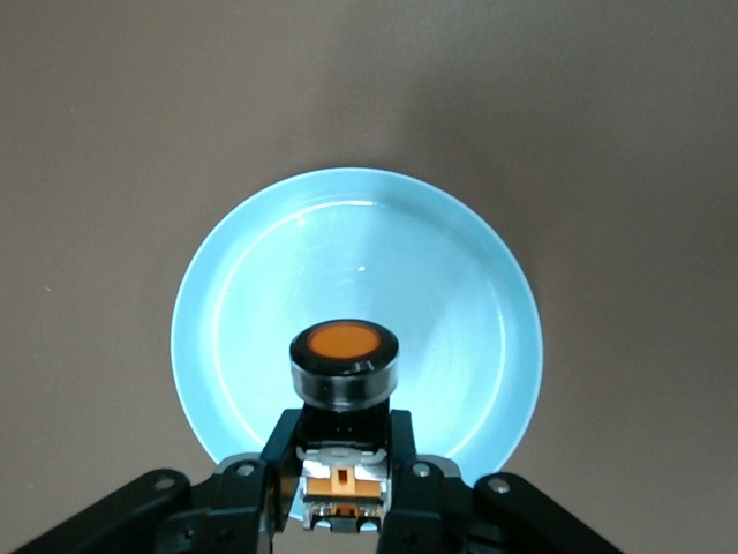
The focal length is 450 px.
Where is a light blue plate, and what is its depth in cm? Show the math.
Position in the image: (373, 245)
Opposite edges: (176, 305), (540, 336)
Size in the image = sqrt((540 - 176)**2 + (336 - 305)**2) = 365 px
Real size ~ 18.2 cm
Distance from the camera = focal length * real size / size in the image = 450 * 18.2 / 365 = 22.4 cm
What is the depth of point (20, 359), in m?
0.258
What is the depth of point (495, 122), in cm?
22.1
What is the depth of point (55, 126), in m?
0.237
